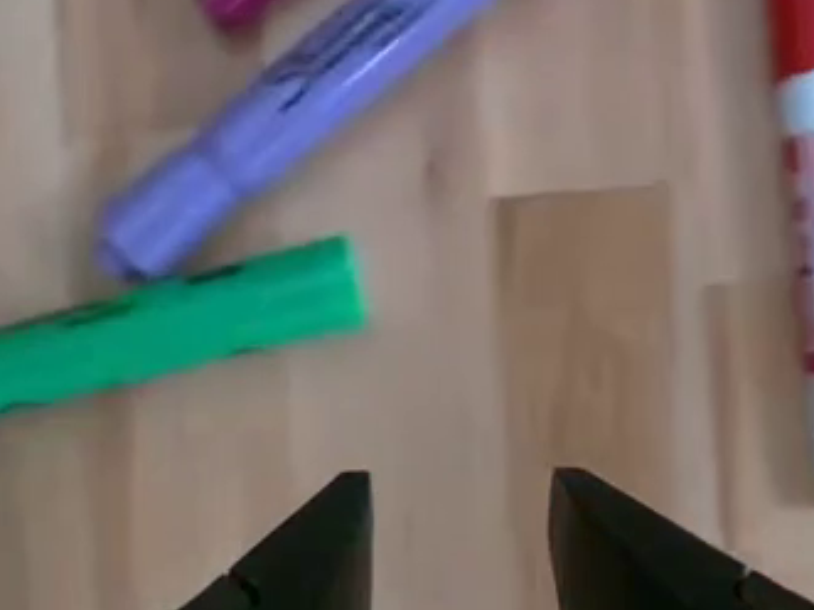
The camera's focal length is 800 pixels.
Input: A horizontal scan of the image sees the red-and-white marker at pixel (812, 97) before the green marker at pixel (276, 301). At which edge, left or right, does the scan finish?
Output: left
Input: Would shifting the green marker at pixel (276, 301) a little to the right in the picture bring it closer to the red-and-white marker at pixel (812, 97) there?
Output: yes
